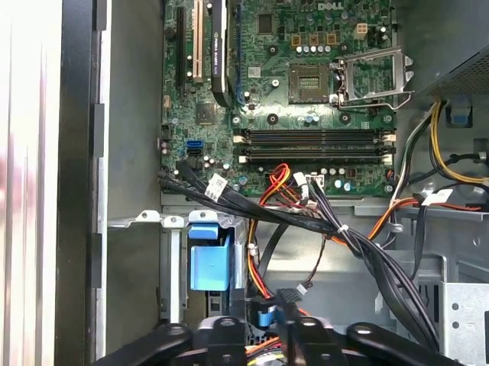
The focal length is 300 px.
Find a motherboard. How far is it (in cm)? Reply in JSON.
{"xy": [273, 81], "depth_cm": 32.0}
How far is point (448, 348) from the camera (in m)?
0.165
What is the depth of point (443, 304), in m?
0.166
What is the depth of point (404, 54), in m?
0.299
